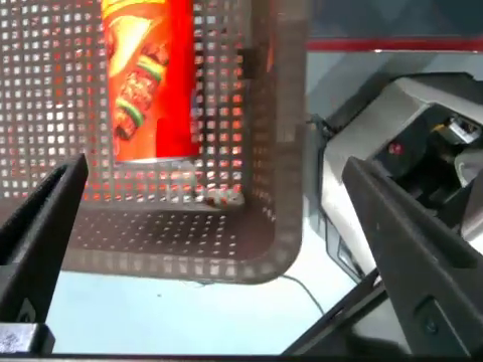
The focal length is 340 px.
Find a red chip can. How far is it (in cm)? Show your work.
Location: (147, 24)
Edge pixels: (108, 82), (194, 78)
Size in the image = √((194 − 108)² + (82 − 78)²) = 86 px
True size ≈ 6.2 cm
Depth = focal length × true size ÷ size in the image = 340 × 6.2 ÷ 86 = 24.5 cm
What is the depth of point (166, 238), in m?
0.249
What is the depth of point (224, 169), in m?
0.287
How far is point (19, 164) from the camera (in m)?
0.324
